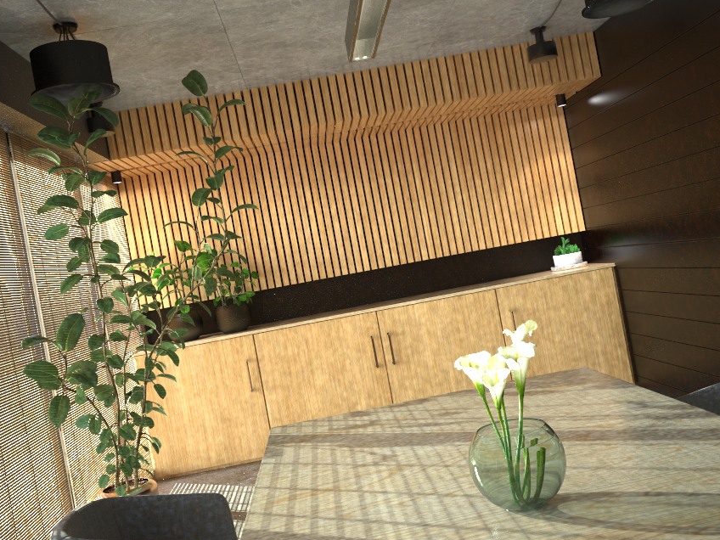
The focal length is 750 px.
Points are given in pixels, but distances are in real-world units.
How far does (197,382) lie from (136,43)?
3486 millimetres

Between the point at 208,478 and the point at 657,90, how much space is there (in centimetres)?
525

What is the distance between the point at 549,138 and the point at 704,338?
299 centimetres

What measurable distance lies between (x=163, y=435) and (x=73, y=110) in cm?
383

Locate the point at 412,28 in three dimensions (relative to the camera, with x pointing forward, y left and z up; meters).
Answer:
(5.93, -0.41, 1.92)

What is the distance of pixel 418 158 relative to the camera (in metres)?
8.18

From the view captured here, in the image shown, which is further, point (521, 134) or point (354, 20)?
point (521, 134)

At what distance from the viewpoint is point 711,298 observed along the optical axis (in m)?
5.87

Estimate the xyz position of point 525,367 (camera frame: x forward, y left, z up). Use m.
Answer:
(2.26, -0.50, -0.29)

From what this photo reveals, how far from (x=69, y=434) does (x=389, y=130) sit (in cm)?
442

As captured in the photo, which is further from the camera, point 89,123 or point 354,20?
point 89,123

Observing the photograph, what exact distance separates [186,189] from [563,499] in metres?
6.38

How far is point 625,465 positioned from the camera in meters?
2.51

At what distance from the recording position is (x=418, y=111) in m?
7.18

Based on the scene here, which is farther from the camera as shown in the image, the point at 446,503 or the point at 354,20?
the point at 354,20

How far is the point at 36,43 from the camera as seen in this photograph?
4.79 m

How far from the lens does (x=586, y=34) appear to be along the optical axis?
709 cm

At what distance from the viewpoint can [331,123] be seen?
6980 mm

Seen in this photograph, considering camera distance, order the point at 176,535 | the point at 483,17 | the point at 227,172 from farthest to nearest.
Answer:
the point at 227,172
the point at 483,17
the point at 176,535

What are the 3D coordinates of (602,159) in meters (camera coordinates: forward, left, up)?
(7.44, -2.40, 1.10)

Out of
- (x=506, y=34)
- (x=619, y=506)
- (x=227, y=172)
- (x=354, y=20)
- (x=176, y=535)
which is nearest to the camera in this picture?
(x=619, y=506)

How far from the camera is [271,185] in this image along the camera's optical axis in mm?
8035

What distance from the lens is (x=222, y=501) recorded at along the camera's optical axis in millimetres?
3452
